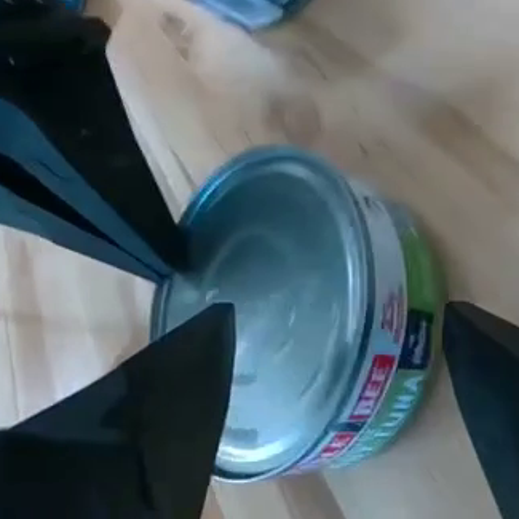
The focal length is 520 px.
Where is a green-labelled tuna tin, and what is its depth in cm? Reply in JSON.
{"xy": [312, 254], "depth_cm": 12.3}
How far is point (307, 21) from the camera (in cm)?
19.2
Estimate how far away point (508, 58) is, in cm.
13.2
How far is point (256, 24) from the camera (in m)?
0.206
